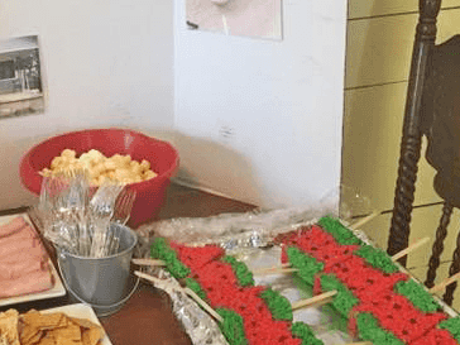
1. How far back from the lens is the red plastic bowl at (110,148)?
About 207 cm
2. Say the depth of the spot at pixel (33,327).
About 170 cm
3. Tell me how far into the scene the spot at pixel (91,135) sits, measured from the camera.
About 208 cm
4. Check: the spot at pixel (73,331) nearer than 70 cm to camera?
No
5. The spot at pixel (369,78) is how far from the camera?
About 225 cm
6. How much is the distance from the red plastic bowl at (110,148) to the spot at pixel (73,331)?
About 43 cm
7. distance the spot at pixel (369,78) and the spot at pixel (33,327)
About 82 cm
